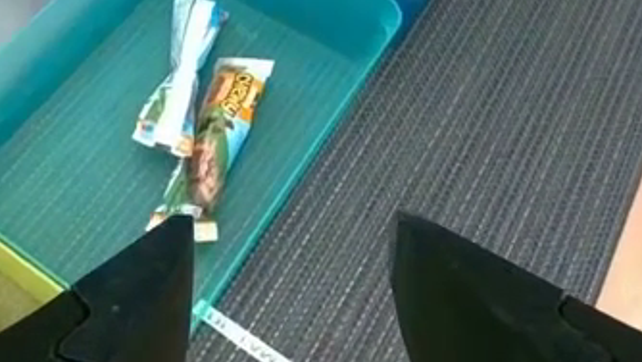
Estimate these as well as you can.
Q: Please tell me the depth of pixel x=218, y=282 as seen from the camera. Give it in m. Number only.
A: 0.365
Q: does pixel x=239, y=4 sit closer to the lens than pixel x=112, y=274 does
Write 1 for yes and 0 for no.
A: 0
Q: Guess how far pixel x=471, y=216 is from the lens. Give it in m. Number only.
A: 0.416
Q: between pixel x=491, y=216 and pixel x=633, y=58 which is further from camera
A: pixel x=633, y=58
Q: How far off is pixel x=64, y=245 from whoever took this picture (m)? Number only.
A: 0.358
Q: distance pixel x=491, y=216 and pixel x=471, y=216
Give it in m. Number only.
A: 0.012
